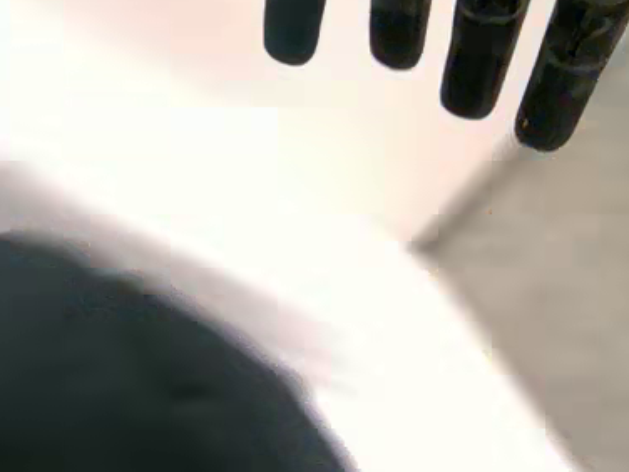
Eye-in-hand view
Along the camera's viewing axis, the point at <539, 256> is 79.1cm out.
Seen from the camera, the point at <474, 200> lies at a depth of 90.1cm.
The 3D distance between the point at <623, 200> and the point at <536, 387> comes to 22.5cm.
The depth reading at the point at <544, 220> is 80.6cm.
